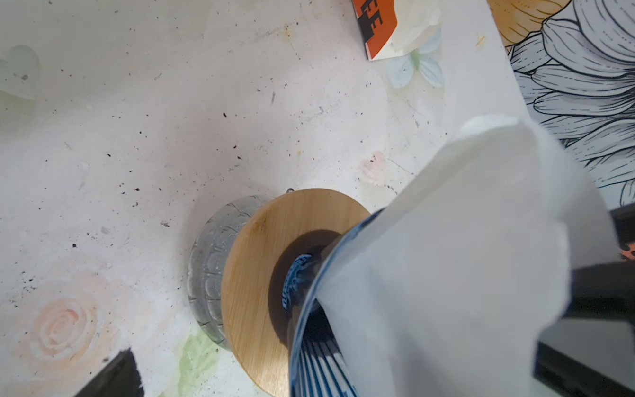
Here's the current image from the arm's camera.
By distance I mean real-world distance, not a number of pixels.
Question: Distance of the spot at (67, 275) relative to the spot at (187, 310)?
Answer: 83 millimeters

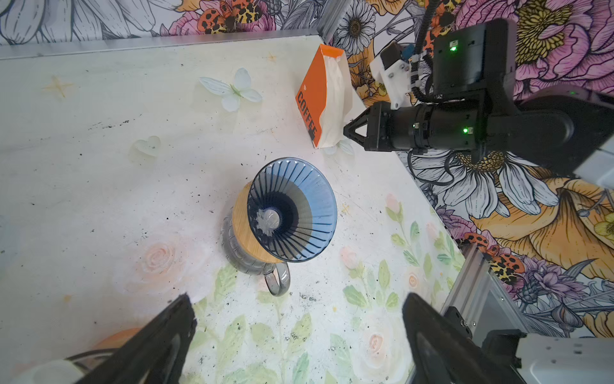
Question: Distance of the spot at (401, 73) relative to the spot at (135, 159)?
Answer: 406 millimeters

